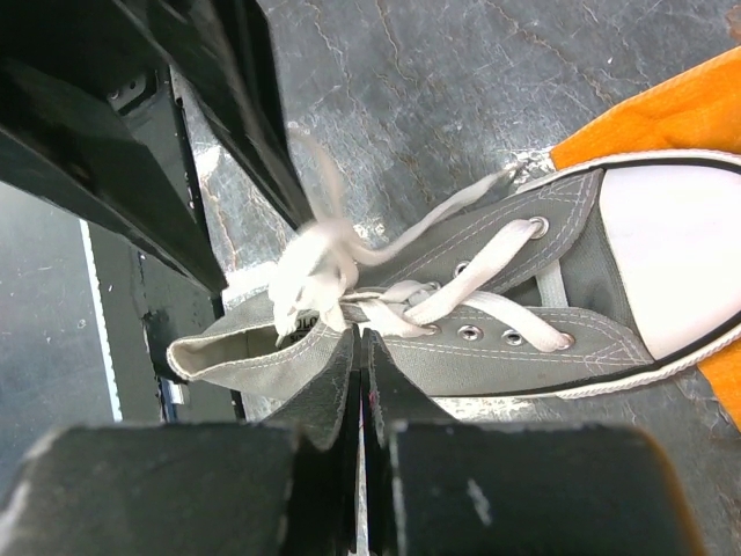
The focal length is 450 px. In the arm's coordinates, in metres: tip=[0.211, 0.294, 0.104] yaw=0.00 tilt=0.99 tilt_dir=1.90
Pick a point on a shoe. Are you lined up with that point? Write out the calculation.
Shoe: pixel (593, 283)
Going straight down, the gripper lands at: (395, 336)
Gap right in the picture ≈ 0.069 m
Gap up in the picture ≈ 0.020 m
Picture right, in the arm's axes = (cos(yaw), sin(yaw)) = (cos(0.00), sin(0.00)) = (1.000, 0.000)
Picture up, in the arm's axes = (-sin(yaw), cos(yaw)) = (0.000, 1.000)
Move = gap right × picture right + gap up × picture up = 0.069 × (1.000, 0.000) + 0.020 × (0.000, 1.000) = (0.069, 0.020) m
Target = tip + move = (0.211, 0.294) + (0.069, 0.020) = (0.280, 0.314) m
Distance to move = √(0.069² + 0.020²) = 0.072 m
Lined up (within 0.02 m)? 0.072 ≥ 0.02, so no
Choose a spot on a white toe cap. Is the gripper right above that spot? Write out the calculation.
White toe cap: pixel (669, 217)
Going straight down, the gripper lands at: (395, 336)
Gap right in the picture ≈ 0.093 m
Gap up in the picture ≈ 0.041 m
Picture right, in the arm's axes = (cos(yaw), sin(yaw)) = (cos(0.00), sin(0.00)) = (1.000, 0.000)
Picture up, in the arm's axes = (-sin(yaw), cos(yaw)) = (0.000, 1.000)
Move = gap right × picture right + gap up × picture up = 0.093 × (1.000, 0.000) + 0.041 × (0.000, 1.000) = (0.093, 0.041) m
Target = tip + move = (0.211, 0.294) + (0.093, 0.041) = (0.304, 0.335) m
Distance to move = √(0.093² + 0.041²) = 0.102 m
Lined up (within 0.02 m)? 0.102 ≥ 0.02, so no
